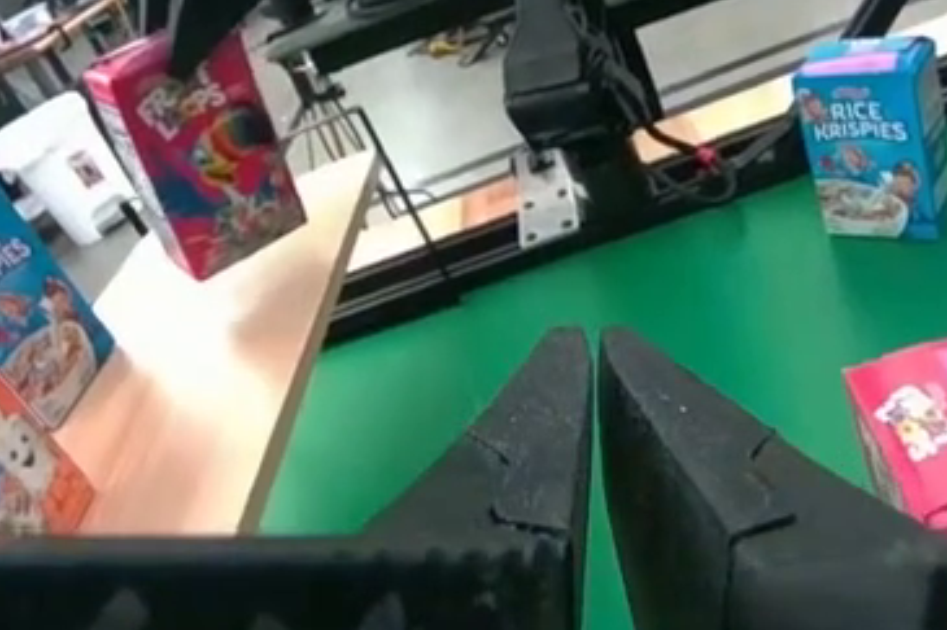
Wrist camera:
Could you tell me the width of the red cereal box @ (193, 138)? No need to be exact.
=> ~8 cm
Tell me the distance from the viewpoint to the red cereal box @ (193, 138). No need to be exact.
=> ~45 cm
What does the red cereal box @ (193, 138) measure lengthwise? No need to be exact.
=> ~13 cm
